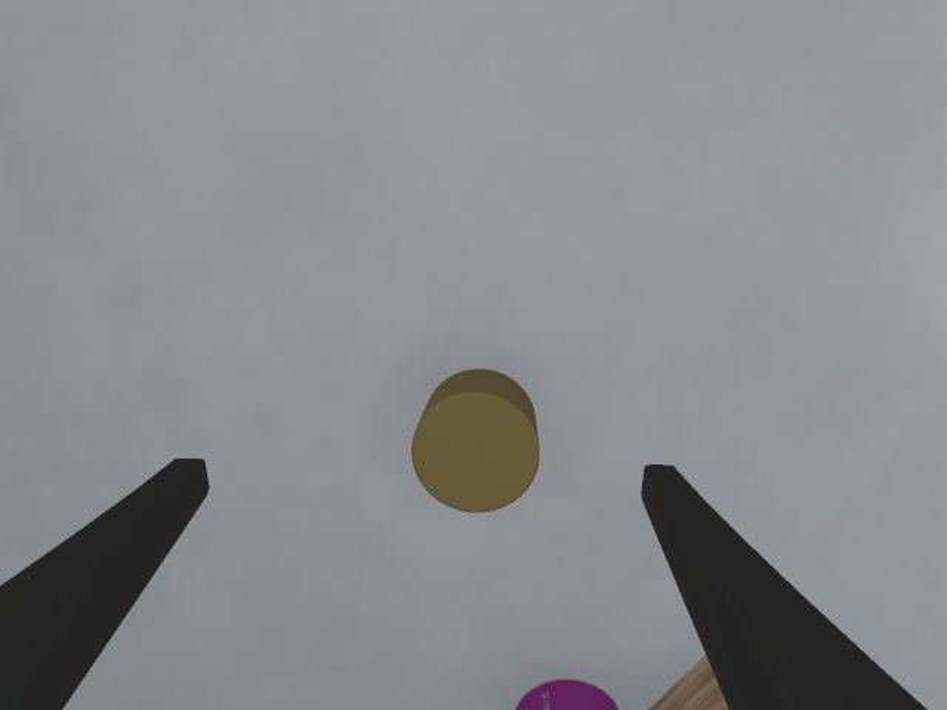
Please estimate how far the cylinder @ (477, 441) lies ahead of the gripper tips along its pointing axis. [metres] Digits only.

0.085

Is my end effector aligned on the cylinder @ (477, 441) inside 0.02 m?

No

The surface at (159, 293) sits on which side of the fingers, left or right?

left

